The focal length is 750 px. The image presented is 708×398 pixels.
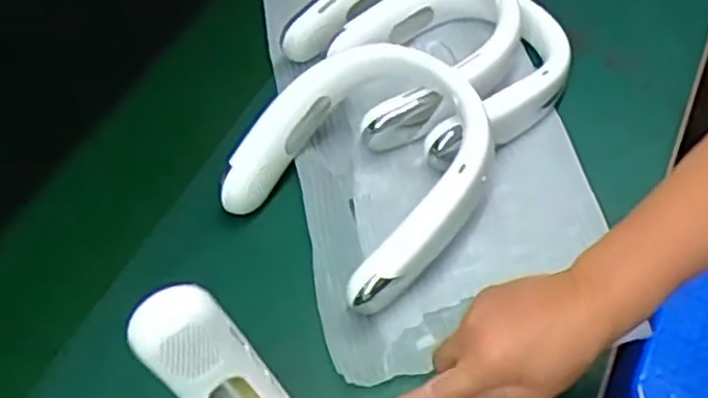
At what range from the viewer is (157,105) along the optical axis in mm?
897

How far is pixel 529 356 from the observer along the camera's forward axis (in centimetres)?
44.8

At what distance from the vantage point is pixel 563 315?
44.6 centimetres

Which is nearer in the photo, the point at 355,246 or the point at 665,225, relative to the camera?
the point at 665,225

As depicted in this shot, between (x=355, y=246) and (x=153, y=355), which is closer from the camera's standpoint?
(x=153, y=355)

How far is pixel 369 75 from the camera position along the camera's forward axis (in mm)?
664

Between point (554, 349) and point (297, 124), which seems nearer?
point (554, 349)

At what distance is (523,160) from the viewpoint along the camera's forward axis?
68.3 centimetres

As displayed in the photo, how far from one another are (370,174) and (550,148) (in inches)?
6.63

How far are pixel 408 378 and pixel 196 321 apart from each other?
0.650ft

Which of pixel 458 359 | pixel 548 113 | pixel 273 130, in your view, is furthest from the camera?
pixel 548 113

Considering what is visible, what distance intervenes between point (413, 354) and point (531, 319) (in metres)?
0.150

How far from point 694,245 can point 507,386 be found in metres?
0.141

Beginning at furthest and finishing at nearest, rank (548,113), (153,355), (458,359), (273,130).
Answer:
1. (548,113)
2. (273,130)
3. (458,359)
4. (153,355)

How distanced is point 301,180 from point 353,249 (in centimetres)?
8.0

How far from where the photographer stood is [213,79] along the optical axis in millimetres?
925

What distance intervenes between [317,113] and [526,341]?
0.979 feet

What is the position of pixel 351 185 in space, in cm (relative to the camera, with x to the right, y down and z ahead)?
(-0.2, -1.2, 67.0)

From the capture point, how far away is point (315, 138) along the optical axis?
2.303 feet

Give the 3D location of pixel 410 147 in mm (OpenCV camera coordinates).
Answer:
(53, -48, 693)

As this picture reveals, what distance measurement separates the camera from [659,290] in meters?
0.452

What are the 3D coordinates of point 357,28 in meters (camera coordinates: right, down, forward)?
(0.004, -0.166, 0.729)

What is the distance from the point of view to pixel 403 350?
0.575 meters
